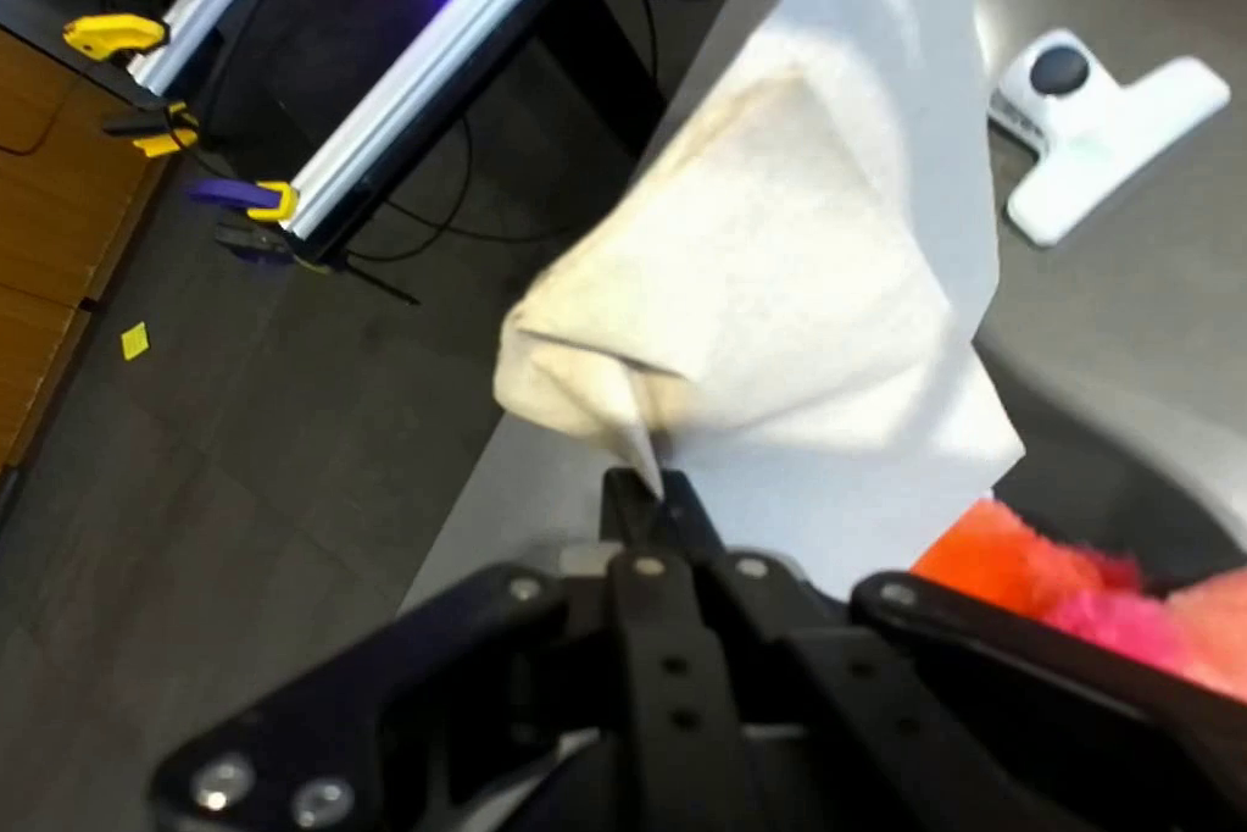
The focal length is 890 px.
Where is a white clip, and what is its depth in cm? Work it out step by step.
Location: (1101, 142)
Edges: (1029, 44), (1135, 173)
Span in pixels = sqrt((1135 - 1029)^2 + (173 - 44)^2) = 167 px
Actual span ≈ 7.0 cm
Depth = focal length * actual span / span in pixels = 890 * 7.0 / 167 = 37.3 cm
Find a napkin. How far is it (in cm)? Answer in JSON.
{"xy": [749, 258], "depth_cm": 14.5}
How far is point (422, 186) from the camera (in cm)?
175.4
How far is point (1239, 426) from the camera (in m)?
0.352
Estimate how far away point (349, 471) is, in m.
1.744
